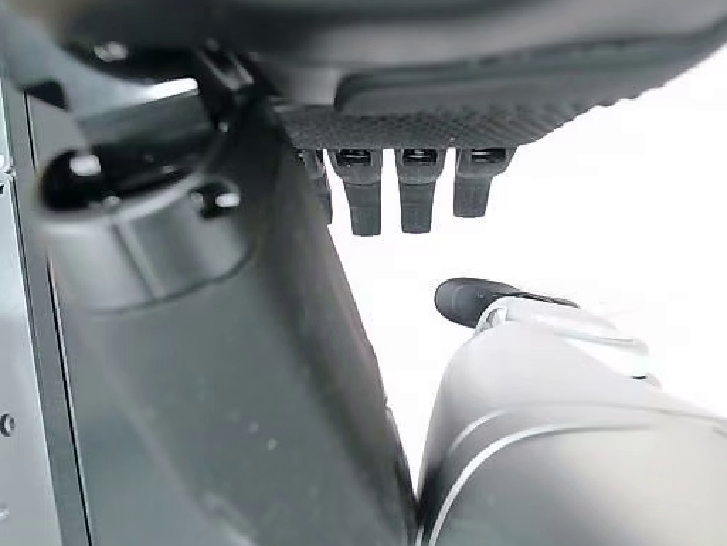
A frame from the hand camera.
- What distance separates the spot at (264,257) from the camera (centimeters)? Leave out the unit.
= 5.4
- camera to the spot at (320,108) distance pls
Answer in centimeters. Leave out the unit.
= 6.8
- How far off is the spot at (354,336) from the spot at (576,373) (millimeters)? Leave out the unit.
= 68
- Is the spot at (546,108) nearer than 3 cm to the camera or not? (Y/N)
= N
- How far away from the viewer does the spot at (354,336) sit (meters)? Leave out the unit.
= 0.071
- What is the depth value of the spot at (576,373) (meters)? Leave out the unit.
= 0.107
